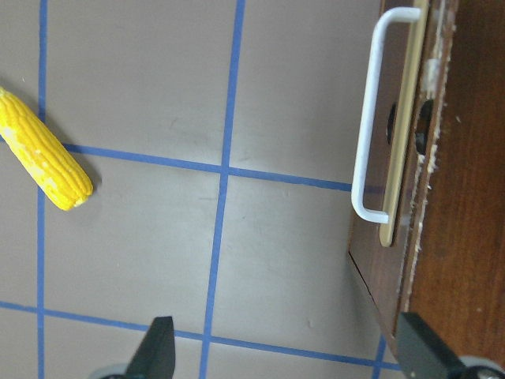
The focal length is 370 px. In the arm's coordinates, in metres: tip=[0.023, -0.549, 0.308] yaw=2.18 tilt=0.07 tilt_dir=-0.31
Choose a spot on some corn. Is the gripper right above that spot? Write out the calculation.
Corn: pixel (55, 170)
Where the gripper would land: (279, 197)
Offset right in the image ~ -0.268 m
Offset up in the image ~ 0.044 m
Image right, in the arm's axes = (cos(yaw), sin(yaw)) = (cos(2.18), sin(2.18)) = (-0.572, 0.820)
Image up, in the arm's axes = (-sin(yaw), cos(yaw)) = (-0.820, -0.572)
Move = offset right * image right + offset up * image up = -0.268 * (-0.572, 0.820) + 0.044 * (-0.820, -0.572) = (0.117, -0.245) m
Goal = tip + move = (0.023, -0.549) + (0.117, -0.245) = (0.140, -0.794) m
Length of the move = sqrt(0.117**2 + (-0.245)**2) = 0.272 m
Lined up (within 0.02 m)? 0.272 >= 0.02, so no
